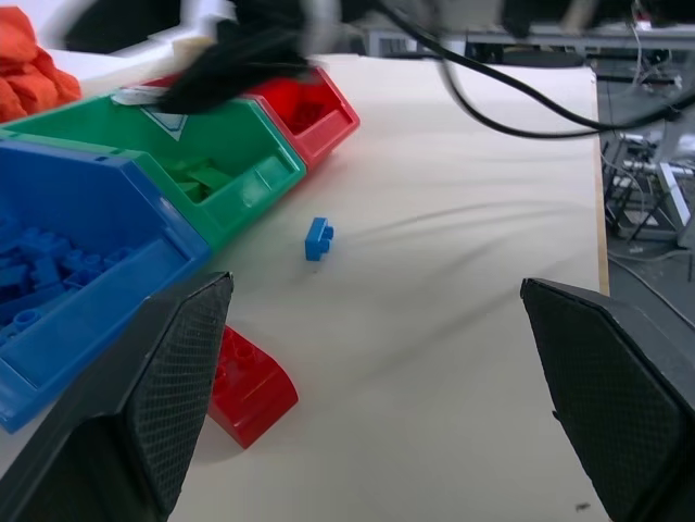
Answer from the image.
farther from camera: the point at 32,36 or the point at 37,395?
Of the point at 32,36 and the point at 37,395, the one with the larger depth is the point at 32,36.
Tell me the distance between the camera and the point at 626,499. I need it in centimeters.
The estimated depth of the point at 626,499 from the camera is 6.5 centimetres.
From where the camera stands, is the point at 589,415 or the red block @ 252,385 closer?
Measured from the camera, the closer of the point at 589,415 and the red block @ 252,385 is the point at 589,415.
Estimate how far the red block @ 252,385 lies from the point at 603,423 in the physical scene. I need it in centimeters.
A string stretched from the point at 603,423 to the red block @ 252,385 would measure 12.6 centimetres.
quick check: the point at 602,234 or the point at 136,269 closer to cam?
Of the point at 602,234 and the point at 136,269, the lower depth value goes to the point at 136,269.
What distance separates the point at 603,423 from the camera? I need it in centimeters.
From the lens, the point at 603,423 is about 7.0 centimetres away.
What's the straight distance from the point at 626,499 over to the point at 589,415? I need it in centimeters.
Straight-line distance, the point at 626,499 to the point at 589,415: 1.3 centimetres.
